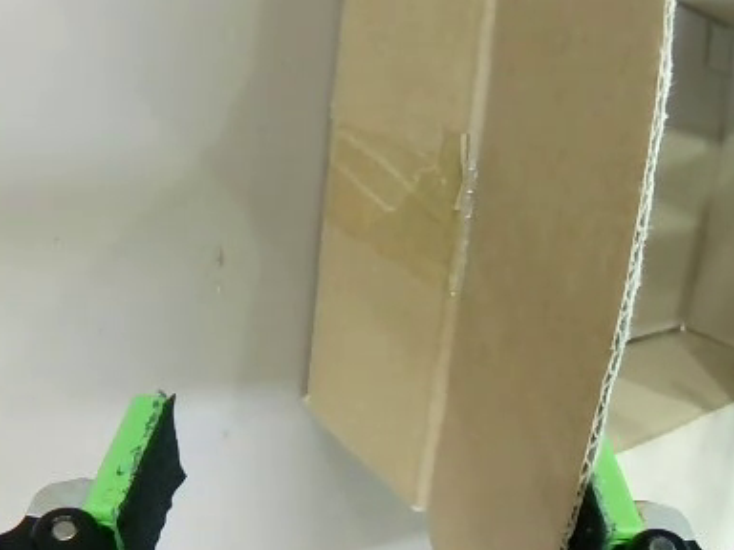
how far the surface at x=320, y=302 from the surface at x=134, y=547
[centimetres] approx. 23.0 centimetres
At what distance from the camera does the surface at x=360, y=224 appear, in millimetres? approx. 293 millimetres
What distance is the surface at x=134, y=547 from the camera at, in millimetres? approx. 103 millimetres
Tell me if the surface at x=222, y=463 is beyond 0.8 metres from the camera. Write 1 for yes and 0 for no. 0
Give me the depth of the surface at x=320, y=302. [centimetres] approx. 33.1 centimetres
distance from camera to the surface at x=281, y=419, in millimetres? approx. 347 millimetres
